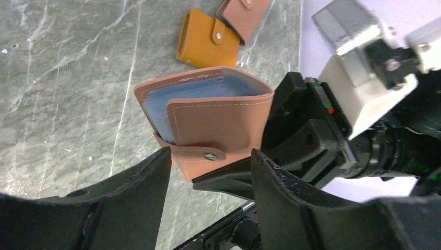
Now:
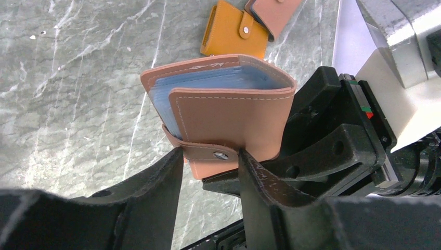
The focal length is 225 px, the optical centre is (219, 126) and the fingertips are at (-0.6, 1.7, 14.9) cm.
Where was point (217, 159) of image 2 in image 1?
[206, 160]
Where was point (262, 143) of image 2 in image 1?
[246, 142]
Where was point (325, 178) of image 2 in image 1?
[300, 166]
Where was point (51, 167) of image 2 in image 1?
[31, 182]
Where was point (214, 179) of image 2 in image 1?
[203, 179]
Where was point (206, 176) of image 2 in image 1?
[196, 176]
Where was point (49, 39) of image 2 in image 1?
[22, 53]
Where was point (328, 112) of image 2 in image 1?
[298, 110]
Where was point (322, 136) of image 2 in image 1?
[295, 131]
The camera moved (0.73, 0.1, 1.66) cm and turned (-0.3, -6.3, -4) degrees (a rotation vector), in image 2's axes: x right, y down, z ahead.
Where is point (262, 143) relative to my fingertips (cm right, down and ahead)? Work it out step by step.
In image 1: (246, 142)
Lens distortion: small
Without the rotation = (246, 142) rotated by (0.3, 6.3, 4) degrees = (270, 144)
Shift in x = 270 − 262 = 8 px, too small to triangulate
Estimated depth ≈ 13.6 cm
Right of the camera = (x − centre x) × depth / focal length = (262 − 219) × 13.6 / 225 = 2.6 cm
Down from the camera = (y − centre y) × depth / focal length = (143 − 126) × 13.6 / 225 = 1.0 cm
From the fingertips = (right, down, depth) − fingertips = (2.6, 1.0, 13.6) − (-0.6, 1.7, 14.9) = (3.2, -0.7, -1.3) cm
Between the fingers? maybe
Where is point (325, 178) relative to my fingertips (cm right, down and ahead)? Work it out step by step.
In image 1: (300, 166)
Lens distortion: small
Without the rotation = (300, 166) rotated by (0.3, 6.3, 4) degrees = (326, 173)
Shift in y = 173 − 178 = -5 px, too small to triangulate
Estimated depth ≈ 13.6 cm
Right of the camera = (x − centre x) × depth / focal length = (325 − 219) × 13.6 / 225 = 6.4 cm
Down from the camera = (y − centre y) × depth / focal length = (178 − 126) × 13.6 / 225 = 3.1 cm
From the fingertips = (right, down, depth) − fingertips = (6.4, 3.1, 13.6) − (-0.6, 1.7, 14.9) = (7.0, 1.4, -1.3) cm
Between the fingers? no
